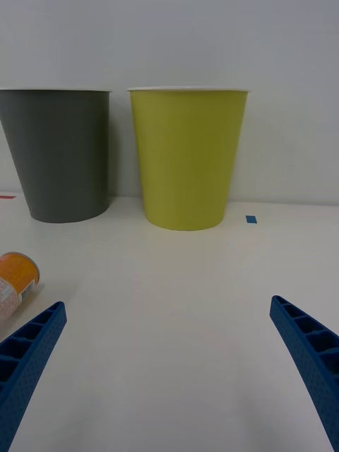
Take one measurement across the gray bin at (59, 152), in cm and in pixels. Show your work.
Real size ≈ 22.8 cm
Opposite edges: (54, 90), (54, 222)
Apparent size = 222 − 90 = 132 px
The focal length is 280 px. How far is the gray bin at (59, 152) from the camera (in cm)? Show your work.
Distance from the camera = focal length × real size ÷ apparent size = 280 × 22.8 ÷ 132 = 48.4 cm
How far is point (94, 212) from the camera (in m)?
0.551
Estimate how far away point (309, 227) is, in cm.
51.6
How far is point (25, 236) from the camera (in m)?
0.472
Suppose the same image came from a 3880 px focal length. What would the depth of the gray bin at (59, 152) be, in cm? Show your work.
Distance from the camera = focal length × real size ÷ apparent size = 3880 × 22.8 ÷ 132 = 670.2 cm
